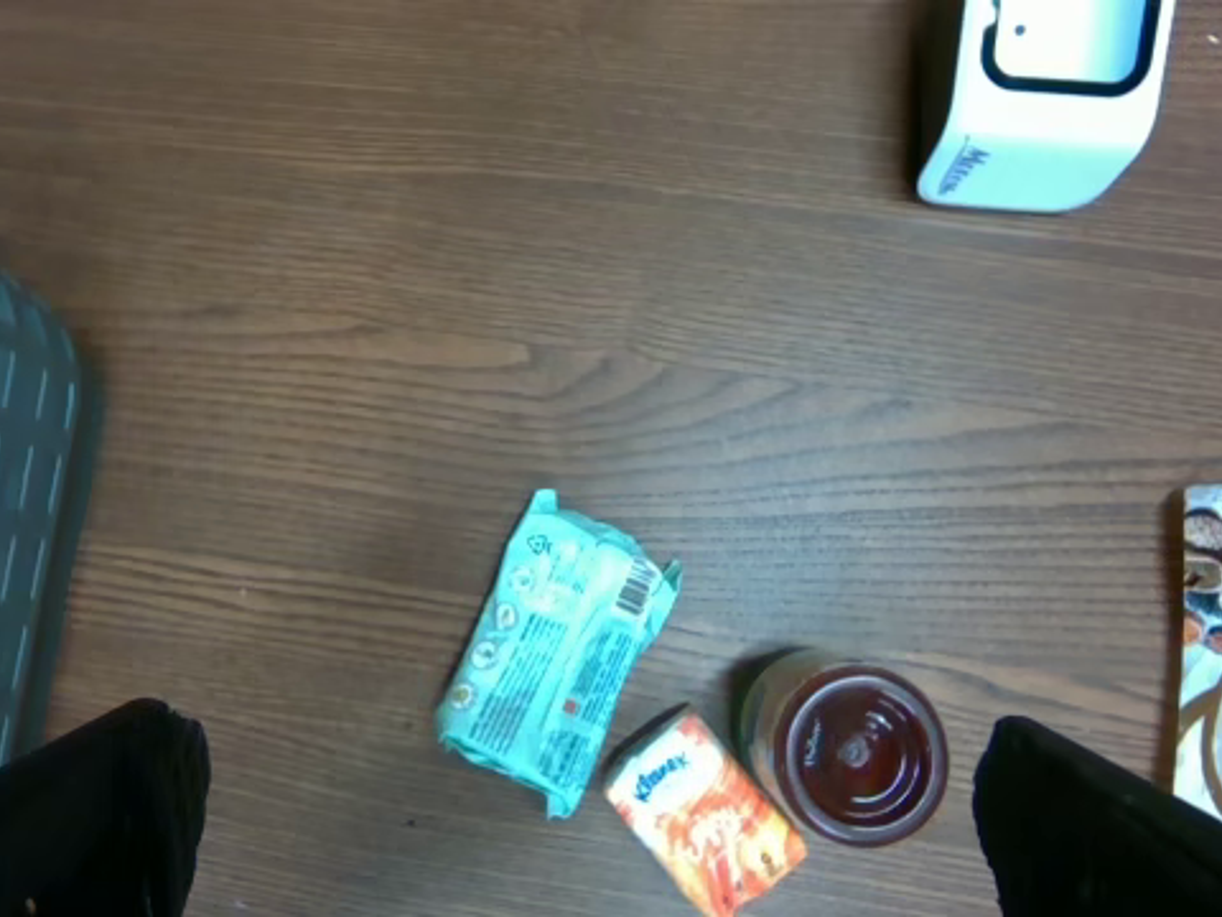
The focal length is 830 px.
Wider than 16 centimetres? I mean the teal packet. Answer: No.
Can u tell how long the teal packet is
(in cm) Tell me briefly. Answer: close to 11.5 centimetres
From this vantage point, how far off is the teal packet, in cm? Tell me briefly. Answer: 36.5 centimetres.
